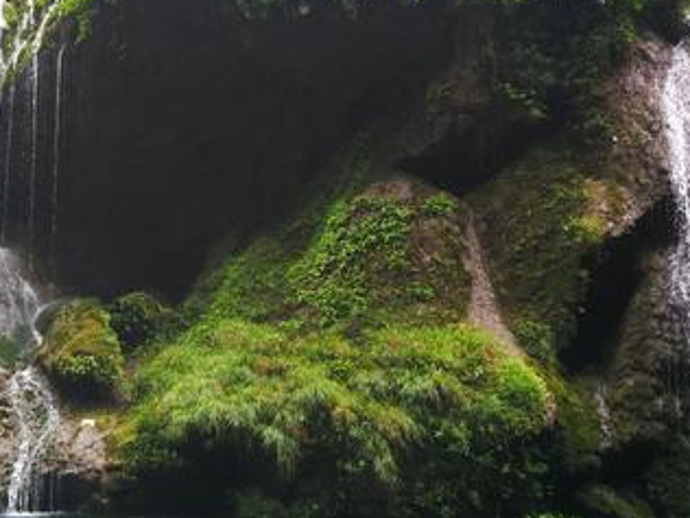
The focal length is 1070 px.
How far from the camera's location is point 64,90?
17.9m

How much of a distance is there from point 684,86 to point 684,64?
48 cm

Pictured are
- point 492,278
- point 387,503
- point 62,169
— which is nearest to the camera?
point 387,503

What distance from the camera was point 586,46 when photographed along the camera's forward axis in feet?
52.5

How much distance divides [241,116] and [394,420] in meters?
7.47

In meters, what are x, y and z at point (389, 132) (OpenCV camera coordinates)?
(0.70, -2.01, 16.97)

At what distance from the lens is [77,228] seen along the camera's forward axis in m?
19.1

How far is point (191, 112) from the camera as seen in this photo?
60.4ft

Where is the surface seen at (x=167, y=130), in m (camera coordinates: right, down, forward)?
(-3.13, -2.27, 18.53)

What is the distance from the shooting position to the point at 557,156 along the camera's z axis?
1557cm

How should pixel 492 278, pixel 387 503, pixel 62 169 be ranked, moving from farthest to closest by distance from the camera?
1. pixel 62 169
2. pixel 492 278
3. pixel 387 503

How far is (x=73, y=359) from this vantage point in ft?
48.8

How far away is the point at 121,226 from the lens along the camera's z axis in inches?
761

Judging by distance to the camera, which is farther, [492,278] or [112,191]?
[112,191]

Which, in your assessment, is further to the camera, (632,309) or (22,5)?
(22,5)

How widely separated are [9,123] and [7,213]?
1605 millimetres

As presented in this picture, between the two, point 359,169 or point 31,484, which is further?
point 359,169

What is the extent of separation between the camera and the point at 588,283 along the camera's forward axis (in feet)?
47.7

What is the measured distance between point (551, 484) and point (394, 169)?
5360mm

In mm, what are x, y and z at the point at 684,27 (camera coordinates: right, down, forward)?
(5096, -3518, 16648)

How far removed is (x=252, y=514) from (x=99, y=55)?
27.9 ft

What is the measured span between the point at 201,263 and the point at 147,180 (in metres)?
1.84

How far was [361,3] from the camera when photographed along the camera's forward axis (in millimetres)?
16909
